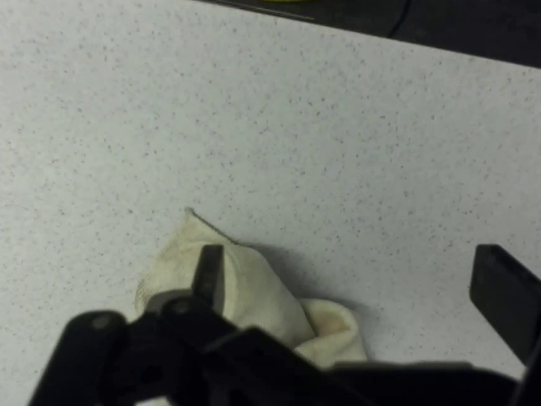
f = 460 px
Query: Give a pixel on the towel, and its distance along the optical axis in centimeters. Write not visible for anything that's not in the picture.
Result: (261,287), 31.6 cm
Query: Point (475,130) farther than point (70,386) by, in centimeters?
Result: 22.4 cm more distance.
